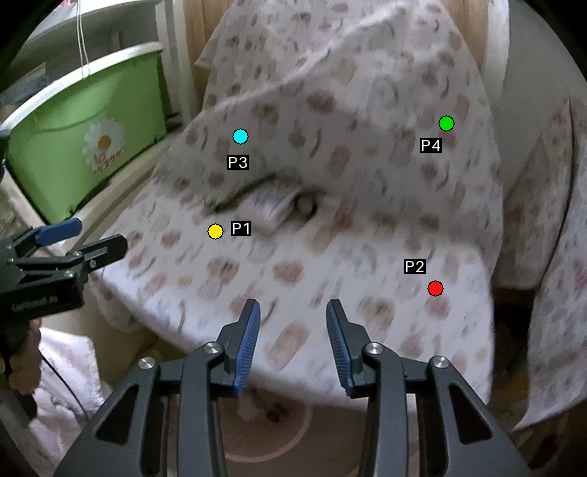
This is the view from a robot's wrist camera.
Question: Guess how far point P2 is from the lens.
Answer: 214 millimeters

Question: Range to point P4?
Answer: 207 millimeters

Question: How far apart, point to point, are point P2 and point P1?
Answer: 275 millimeters

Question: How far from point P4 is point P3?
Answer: 278 millimeters

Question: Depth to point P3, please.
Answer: 278 millimeters

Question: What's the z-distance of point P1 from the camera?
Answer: 278 millimeters

